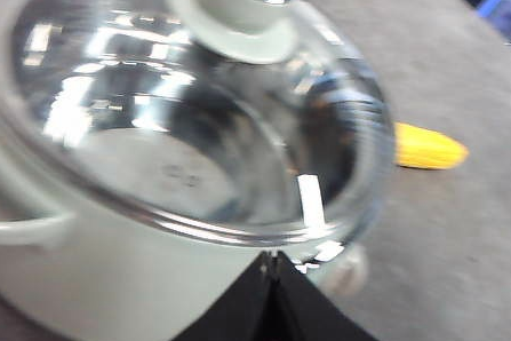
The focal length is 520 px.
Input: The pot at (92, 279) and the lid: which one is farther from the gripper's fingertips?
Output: the lid
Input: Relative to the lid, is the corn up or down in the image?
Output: down
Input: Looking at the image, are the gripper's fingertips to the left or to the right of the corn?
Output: left
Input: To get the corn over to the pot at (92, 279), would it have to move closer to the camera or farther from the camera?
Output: closer
